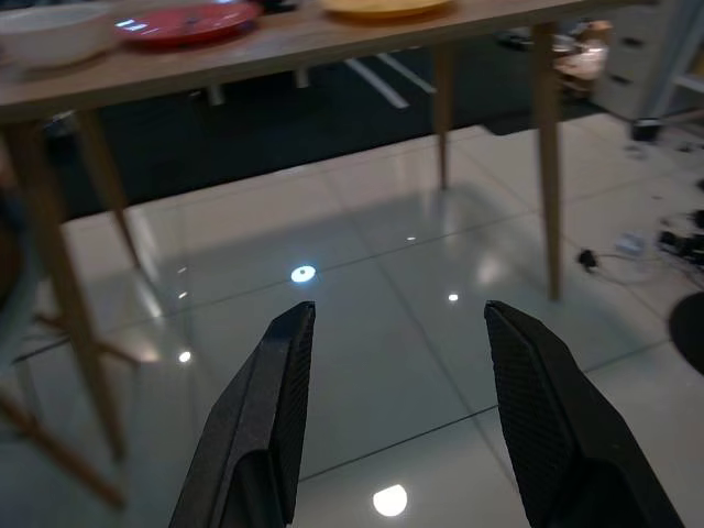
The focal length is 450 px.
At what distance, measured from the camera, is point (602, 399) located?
0.249ft

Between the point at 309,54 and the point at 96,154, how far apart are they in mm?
707

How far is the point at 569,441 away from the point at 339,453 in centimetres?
85.7

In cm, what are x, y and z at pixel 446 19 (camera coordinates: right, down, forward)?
(11.9, -30.9, 57.2)

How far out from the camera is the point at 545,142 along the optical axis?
35.03 inches

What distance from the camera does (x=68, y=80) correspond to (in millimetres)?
486

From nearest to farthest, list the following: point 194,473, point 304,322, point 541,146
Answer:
point 194,473 < point 304,322 < point 541,146

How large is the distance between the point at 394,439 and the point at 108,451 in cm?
55.8

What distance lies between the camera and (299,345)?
0.284 ft

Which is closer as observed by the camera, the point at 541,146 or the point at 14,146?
the point at 14,146

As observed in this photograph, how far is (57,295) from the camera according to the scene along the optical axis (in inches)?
26.24

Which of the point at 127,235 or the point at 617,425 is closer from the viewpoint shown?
the point at 617,425

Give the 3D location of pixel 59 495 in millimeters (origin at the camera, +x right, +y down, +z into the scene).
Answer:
(-539, 435, 816)

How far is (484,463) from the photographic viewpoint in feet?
2.70

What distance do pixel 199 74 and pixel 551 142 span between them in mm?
690

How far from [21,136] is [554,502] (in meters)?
0.69

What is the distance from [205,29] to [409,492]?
802mm

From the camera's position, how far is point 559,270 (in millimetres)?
1057

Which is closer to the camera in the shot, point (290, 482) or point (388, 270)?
point (290, 482)

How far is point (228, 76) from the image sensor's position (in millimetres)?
509

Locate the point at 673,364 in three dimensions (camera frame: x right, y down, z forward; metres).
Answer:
(0.682, 0.225, 0.946)

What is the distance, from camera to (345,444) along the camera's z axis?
2.824 feet

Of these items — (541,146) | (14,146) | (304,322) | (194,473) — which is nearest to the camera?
(194,473)
